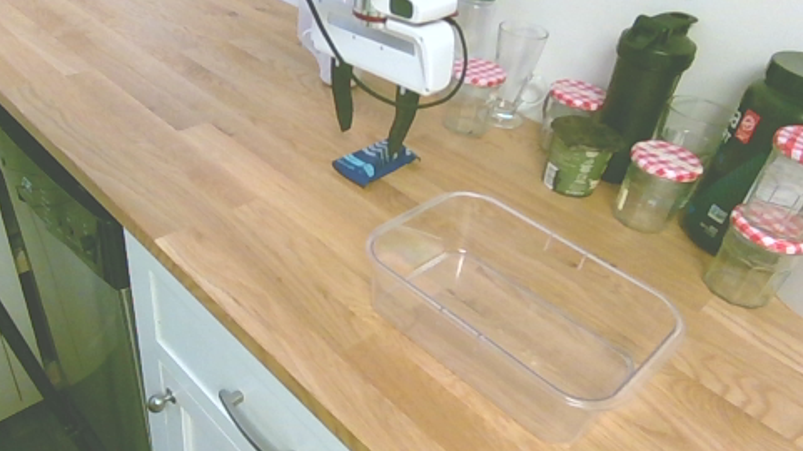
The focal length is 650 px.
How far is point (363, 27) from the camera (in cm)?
75.0
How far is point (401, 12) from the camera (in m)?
0.68
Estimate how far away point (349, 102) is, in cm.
83.8
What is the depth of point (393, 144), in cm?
79.4
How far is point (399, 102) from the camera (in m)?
0.76
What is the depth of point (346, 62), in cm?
80.0
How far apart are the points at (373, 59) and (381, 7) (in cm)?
7.4
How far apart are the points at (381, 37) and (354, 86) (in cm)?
10.4
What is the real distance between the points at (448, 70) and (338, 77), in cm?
16.2
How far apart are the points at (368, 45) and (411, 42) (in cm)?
6.5
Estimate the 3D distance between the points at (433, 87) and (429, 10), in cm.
8.1
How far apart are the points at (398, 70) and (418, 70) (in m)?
0.03
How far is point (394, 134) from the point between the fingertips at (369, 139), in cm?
6.0
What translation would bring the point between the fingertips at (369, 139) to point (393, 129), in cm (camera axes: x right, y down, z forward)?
2.6, -0.3, -5.4
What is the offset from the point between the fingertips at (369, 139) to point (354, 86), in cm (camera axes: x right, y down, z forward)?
-2.0, -6.7, -0.8
